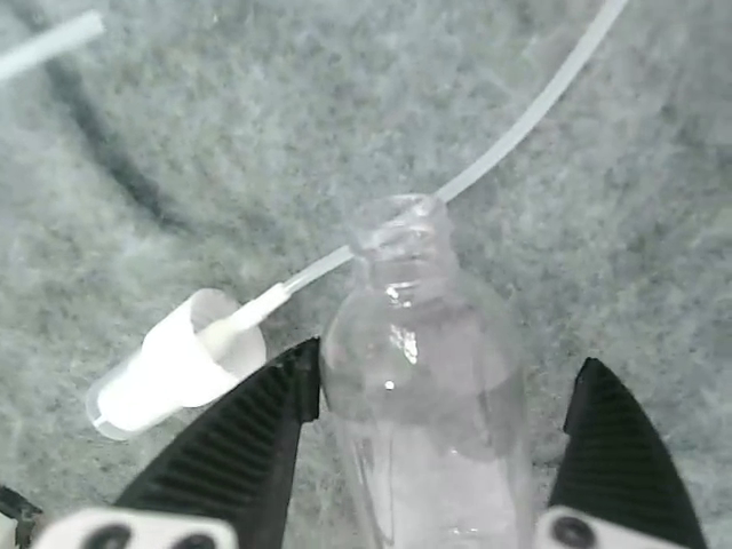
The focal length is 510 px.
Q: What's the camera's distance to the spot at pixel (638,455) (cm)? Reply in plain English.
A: The distance from the camera to the spot at pixel (638,455) is 9.2 centimetres.
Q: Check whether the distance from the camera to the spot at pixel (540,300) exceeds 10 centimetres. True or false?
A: true
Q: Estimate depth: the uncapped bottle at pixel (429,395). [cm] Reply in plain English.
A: The camera depth at the uncapped bottle at pixel (429,395) is 11.6 centimetres.
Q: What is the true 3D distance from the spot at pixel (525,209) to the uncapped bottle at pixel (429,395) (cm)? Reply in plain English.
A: Straight-line distance, the spot at pixel (525,209) to the uncapped bottle at pixel (429,395): 4.8 centimetres.
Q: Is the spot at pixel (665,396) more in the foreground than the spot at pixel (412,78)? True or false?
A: false
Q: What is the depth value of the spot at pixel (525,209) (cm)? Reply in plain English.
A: The distance between the lens and the spot at pixel (525,209) is 12.0 centimetres.
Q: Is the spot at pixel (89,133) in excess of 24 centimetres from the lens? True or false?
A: false
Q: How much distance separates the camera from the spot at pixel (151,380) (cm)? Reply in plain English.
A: Relative to the camera, the spot at pixel (151,380) sits at a depth of 12.3 centimetres.
